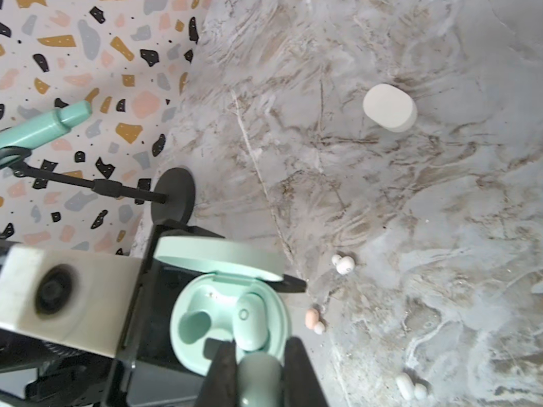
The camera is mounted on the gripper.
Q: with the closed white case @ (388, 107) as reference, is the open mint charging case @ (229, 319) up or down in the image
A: down
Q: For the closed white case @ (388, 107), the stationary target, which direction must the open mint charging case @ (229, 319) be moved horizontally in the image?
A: right
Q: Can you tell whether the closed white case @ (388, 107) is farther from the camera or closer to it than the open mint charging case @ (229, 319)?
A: farther
